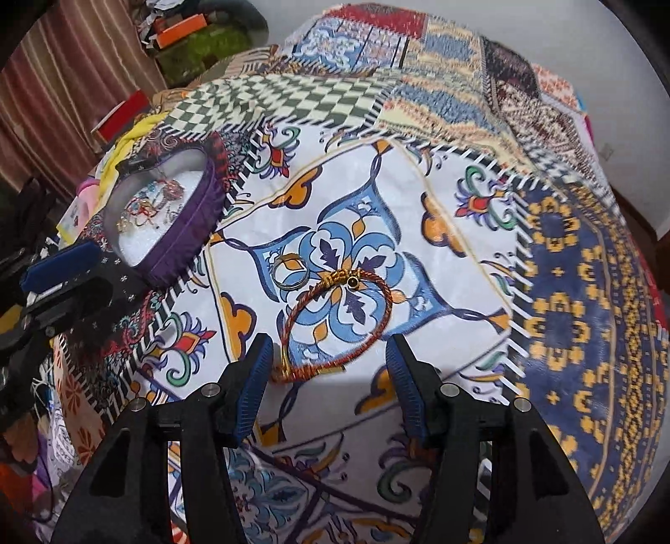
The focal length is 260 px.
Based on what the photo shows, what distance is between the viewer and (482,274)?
12.2cm

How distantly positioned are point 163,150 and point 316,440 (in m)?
0.282

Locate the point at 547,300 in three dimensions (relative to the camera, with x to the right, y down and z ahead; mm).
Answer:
(117, 12, 100)

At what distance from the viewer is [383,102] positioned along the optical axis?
0.172 meters

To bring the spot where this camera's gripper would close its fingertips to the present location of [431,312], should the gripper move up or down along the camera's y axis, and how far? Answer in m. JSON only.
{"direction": "up", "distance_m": 0.018}

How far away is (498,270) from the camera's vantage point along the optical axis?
0.121 metres

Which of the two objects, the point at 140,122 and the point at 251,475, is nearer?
the point at 251,475

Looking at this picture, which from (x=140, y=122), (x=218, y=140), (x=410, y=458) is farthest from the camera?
(x=140, y=122)

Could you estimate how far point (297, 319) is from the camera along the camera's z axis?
0.446 feet

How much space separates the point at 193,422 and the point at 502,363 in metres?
0.127

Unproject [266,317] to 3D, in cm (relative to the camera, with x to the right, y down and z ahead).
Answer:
(-3.3, 2.2, 13.8)

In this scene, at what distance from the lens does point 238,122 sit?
0.198 meters

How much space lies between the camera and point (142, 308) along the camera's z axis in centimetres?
14.4

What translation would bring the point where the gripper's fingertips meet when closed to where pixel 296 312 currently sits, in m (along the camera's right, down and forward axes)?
(-0.017, -0.017, 0.009)

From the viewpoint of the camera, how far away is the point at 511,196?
132mm

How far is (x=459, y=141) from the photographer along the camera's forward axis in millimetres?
149

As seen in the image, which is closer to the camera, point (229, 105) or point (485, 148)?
point (485, 148)

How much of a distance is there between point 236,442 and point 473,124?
27.0 cm

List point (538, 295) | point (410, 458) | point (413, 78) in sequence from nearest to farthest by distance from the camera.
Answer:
point (410, 458) → point (538, 295) → point (413, 78)

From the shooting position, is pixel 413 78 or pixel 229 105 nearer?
pixel 229 105

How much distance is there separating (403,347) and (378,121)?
156mm

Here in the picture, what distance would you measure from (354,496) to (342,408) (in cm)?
4.4

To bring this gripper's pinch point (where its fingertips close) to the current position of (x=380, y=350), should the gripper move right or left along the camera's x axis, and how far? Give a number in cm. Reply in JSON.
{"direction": "right", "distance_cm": 2.6}

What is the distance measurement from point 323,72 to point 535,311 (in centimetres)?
47.0

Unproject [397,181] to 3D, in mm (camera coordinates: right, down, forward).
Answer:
(42, -57, 143)

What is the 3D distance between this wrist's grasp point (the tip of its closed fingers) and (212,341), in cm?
6.6

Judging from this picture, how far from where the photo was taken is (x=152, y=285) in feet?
0.499
